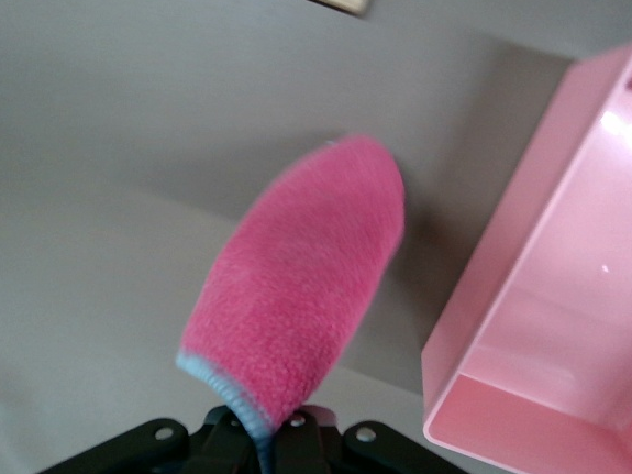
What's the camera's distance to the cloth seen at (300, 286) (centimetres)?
13.9
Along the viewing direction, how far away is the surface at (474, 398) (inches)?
15.9
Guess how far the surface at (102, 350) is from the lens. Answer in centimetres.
47.1
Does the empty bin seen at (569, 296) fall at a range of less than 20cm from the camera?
no
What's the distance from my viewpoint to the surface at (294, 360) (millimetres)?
123
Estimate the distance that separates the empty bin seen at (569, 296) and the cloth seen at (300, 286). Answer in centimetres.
35.2
